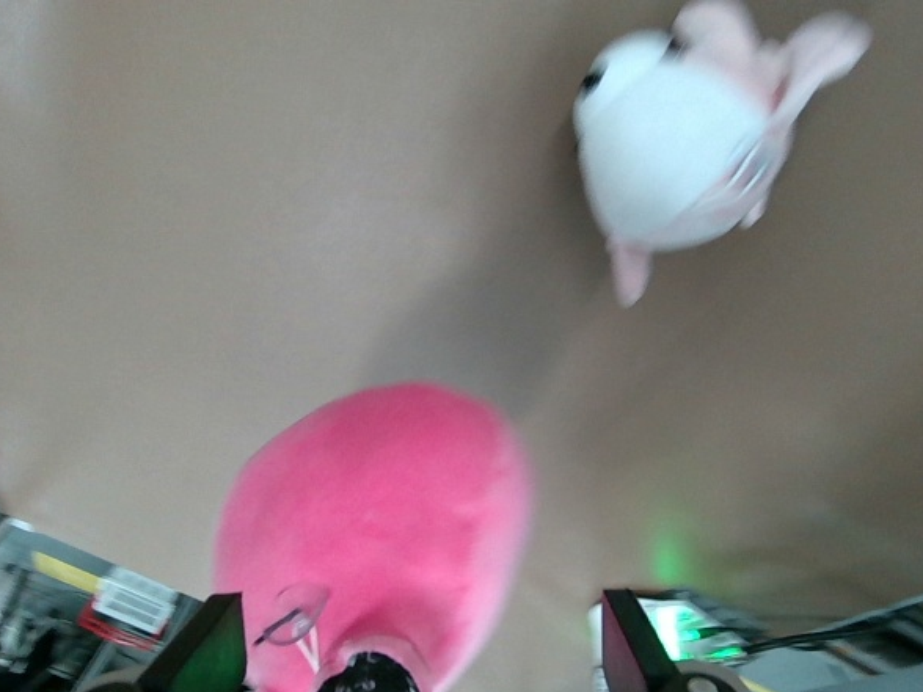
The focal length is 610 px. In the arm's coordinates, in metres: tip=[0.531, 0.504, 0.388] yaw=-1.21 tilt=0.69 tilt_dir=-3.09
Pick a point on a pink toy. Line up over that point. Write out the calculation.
Pink toy: at (374, 524)
Spot straight below the gripper: (572, 100)
Error right in the image: about -0.049 m
Error up in the image: about -0.090 m
Image right, in the arm's axes = (cos(yaw), sin(yaw)) = (cos(-1.21), sin(-1.21)) = (0.353, -0.936)
Image up, in the arm's axes = (-sin(yaw), cos(yaw)) = (0.936, 0.353)
Move = error right * image right + error up * image up = -0.049 * (0.353, -0.936) + (-0.090) * (0.936, 0.353) = (-0.102, 0.014) m
Goal = tip + move = (0.531, 0.504) + (-0.102, 0.014) = (0.429, 0.518) m
Distance to move = sqrt((-0.102)^2 + 0.014^2) = 0.103 m
Lined up before moving (within 0.02 m)? 0.103 >= 0.02, so no
